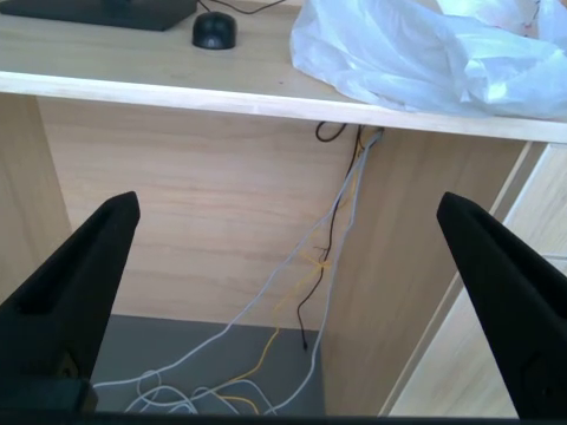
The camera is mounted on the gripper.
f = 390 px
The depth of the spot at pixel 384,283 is 67.7 cm.
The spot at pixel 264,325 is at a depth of 116.6 cm.
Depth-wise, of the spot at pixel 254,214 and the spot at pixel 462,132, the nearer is the spot at pixel 462,132.
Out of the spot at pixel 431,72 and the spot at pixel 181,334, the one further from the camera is the spot at pixel 181,334.
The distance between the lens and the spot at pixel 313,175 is 85.6 cm.
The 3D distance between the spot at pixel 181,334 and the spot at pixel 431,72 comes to 101.7 cm.
